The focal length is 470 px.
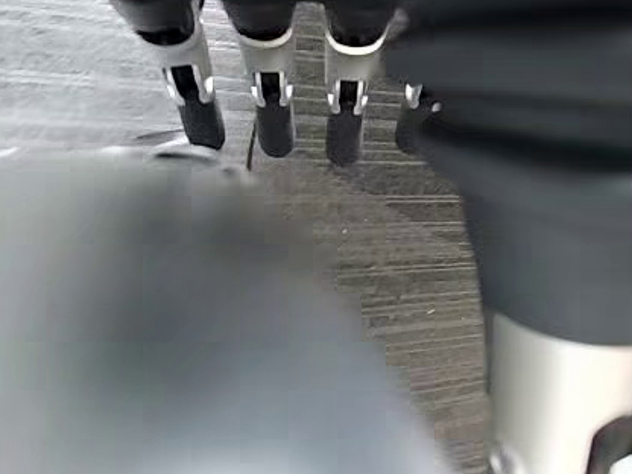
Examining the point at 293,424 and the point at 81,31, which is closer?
the point at 293,424

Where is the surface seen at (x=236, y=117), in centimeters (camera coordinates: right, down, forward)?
(-10.2, -15.2, 61.4)

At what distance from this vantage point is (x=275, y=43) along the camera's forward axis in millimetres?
142

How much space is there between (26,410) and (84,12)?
0.535 metres

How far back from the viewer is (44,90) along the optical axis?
1.789 ft

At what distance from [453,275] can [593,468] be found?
2.373 feet

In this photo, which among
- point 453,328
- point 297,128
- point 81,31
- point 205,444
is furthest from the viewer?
point 453,328

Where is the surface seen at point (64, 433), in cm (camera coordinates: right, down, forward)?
(-6.6, 5.2, 12.7)

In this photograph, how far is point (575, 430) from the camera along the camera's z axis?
61 millimetres

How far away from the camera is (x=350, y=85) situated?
13.9cm

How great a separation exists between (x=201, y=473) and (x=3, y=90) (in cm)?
56.2

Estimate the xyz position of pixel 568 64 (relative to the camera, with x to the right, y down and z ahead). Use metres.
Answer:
(0.027, -0.018, 0.048)

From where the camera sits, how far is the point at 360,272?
27.90 inches

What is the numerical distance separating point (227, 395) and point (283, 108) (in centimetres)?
9.6

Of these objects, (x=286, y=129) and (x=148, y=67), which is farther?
(x=148, y=67)

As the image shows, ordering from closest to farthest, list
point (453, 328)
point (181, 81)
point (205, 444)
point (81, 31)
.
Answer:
point (205, 444) → point (181, 81) → point (81, 31) → point (453, 328)

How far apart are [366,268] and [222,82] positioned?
1.073ft

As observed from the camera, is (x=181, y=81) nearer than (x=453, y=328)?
Yes

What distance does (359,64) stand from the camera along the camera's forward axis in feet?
0.425

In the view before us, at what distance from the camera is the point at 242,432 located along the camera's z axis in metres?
0.125

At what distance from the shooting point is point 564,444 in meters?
0.063

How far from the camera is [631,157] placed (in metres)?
0.048
